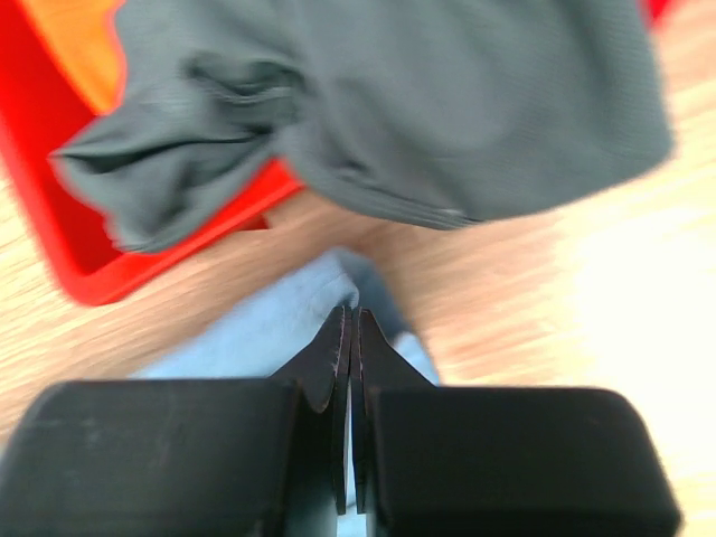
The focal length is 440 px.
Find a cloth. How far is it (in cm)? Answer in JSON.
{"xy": [439, 114], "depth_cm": 12.6}
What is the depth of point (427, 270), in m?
0.22
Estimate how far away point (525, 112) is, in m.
0.12
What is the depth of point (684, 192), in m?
0.19
